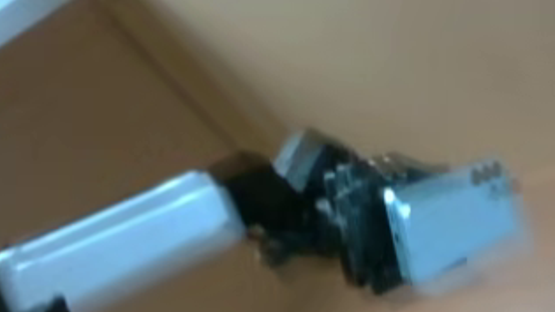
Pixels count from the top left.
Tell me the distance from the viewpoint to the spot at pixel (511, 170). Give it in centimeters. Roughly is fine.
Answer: 91 centimeters
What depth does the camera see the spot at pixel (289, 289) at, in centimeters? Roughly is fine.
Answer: 120 centimeters
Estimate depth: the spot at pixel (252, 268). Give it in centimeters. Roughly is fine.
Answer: 119 centimeters
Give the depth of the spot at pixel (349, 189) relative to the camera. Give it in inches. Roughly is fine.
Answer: 19 inches
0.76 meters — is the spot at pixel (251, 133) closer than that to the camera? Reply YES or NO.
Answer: NO
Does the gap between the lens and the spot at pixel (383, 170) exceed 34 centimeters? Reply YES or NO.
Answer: YES
